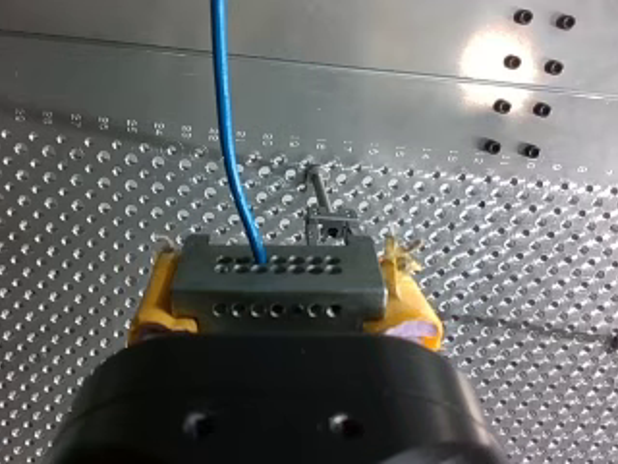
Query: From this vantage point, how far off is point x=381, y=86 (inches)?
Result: 17.5 in
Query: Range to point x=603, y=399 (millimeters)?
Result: 551 mm
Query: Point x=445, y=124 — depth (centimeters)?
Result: 45.6 cm
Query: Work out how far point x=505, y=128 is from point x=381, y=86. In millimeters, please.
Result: 102 mm
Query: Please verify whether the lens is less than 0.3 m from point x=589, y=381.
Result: No
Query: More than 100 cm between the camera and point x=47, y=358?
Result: No
